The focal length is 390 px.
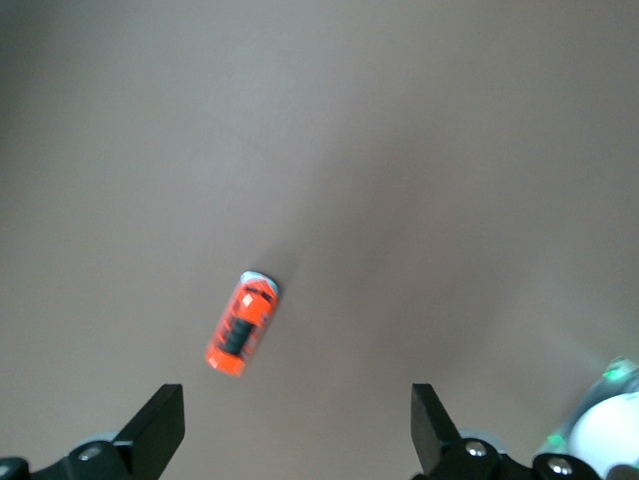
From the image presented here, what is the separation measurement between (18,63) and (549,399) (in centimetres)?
82.5

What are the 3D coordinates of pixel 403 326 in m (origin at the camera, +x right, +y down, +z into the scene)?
(0.112, 0.113, 0.534)

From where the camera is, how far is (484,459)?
9.9cm

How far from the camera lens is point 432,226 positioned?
50.7cm

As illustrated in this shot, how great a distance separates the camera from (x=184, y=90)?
1.476 ft

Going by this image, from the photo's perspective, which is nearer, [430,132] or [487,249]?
[430,132]

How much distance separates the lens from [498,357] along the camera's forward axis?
21.89 inches

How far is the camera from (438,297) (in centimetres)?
52.9

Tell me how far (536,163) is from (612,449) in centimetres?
41.6

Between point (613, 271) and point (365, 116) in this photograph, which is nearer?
point (365, 116)

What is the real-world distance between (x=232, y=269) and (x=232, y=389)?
0.173 m

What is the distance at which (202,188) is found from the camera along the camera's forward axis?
475mm

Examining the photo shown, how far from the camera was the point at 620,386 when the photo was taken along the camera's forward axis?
0.584 metres

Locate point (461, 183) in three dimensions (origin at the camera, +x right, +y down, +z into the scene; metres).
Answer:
(0.179, -0.078, 0.498)

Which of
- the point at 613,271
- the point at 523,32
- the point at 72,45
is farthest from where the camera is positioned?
the point at 613,271

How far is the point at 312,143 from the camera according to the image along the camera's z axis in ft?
1.554

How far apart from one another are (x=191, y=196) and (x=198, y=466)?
0.391 m

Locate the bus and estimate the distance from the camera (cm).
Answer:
(242, 323), 46.9 cm
